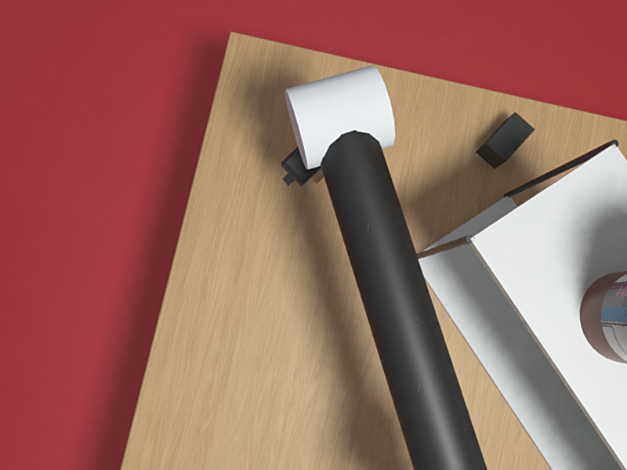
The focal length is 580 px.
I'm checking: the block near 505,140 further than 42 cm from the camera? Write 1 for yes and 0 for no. 1
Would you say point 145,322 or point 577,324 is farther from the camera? Point 145,322
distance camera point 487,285 84.8 cm
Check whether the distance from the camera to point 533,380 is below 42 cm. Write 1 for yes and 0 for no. 0
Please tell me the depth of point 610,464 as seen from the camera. 82.5 cm
